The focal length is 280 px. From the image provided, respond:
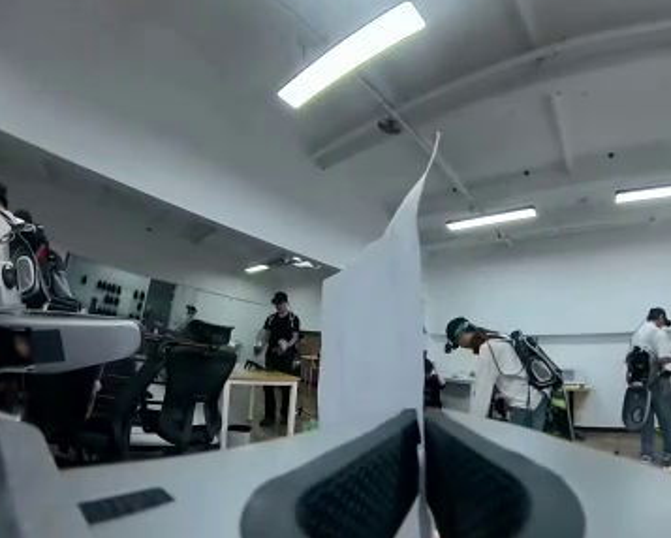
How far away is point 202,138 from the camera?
110.95 inches

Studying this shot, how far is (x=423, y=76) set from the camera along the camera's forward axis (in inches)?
91.01

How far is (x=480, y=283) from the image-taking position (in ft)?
14.467

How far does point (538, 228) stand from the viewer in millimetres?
3471

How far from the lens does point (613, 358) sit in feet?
8.413

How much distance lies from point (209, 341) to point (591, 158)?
13.596 feet

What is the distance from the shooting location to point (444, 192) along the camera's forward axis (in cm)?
387.8

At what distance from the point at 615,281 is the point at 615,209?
1.052m

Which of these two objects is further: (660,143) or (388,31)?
(660,143)

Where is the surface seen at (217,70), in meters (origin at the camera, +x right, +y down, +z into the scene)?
(-1.388, -2.085, 2.779)

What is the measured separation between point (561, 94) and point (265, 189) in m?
3.232

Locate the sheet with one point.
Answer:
[380,335]

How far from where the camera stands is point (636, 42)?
101.4cm

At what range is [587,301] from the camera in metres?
2.988

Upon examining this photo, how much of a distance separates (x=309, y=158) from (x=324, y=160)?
19.6 centimetres

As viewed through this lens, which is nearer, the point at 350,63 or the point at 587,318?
the point at 350,63

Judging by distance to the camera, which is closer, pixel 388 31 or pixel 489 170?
pixel 388 31

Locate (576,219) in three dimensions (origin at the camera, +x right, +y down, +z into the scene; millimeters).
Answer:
(3331, -750, 3018)
